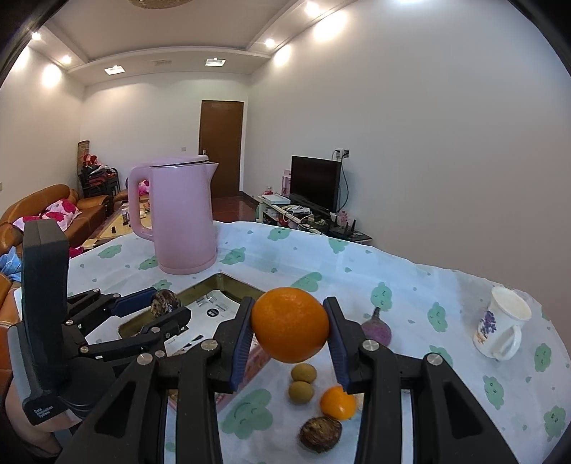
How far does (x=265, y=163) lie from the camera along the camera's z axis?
3.30 metres

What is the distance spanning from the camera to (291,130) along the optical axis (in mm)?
2531

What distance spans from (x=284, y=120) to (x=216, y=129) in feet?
6.21

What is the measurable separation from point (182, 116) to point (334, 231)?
3762 mm

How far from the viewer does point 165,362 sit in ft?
0.22

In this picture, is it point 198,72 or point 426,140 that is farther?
point 198,72

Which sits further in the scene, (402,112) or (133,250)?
(402,112)

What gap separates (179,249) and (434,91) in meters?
1.58

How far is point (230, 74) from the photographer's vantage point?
3572 mm

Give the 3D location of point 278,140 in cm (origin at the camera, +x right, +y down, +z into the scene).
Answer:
(-10.4, -127.2, 287.2)

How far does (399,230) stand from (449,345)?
4.159 ft

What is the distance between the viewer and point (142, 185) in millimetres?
2845

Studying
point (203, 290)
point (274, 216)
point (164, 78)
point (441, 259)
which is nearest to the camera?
point (203, 290)

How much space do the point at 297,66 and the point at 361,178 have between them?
1.85 meters

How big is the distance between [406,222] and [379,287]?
3.784 feet

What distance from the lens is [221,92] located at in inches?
143.98

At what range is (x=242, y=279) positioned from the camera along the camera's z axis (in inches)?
16.18

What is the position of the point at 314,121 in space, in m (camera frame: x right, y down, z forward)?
(0.301, -1.175, 2.121)

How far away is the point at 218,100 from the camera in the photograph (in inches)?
145.38

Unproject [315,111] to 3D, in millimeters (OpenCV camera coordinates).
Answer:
(312, -1281, 2083)

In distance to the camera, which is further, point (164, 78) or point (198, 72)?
point (198, 72)

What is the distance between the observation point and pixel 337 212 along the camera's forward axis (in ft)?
6.14

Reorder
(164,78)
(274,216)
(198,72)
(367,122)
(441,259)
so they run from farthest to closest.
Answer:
(198,72) > (164,78) > (274,216) > (367,122) > (441,259)
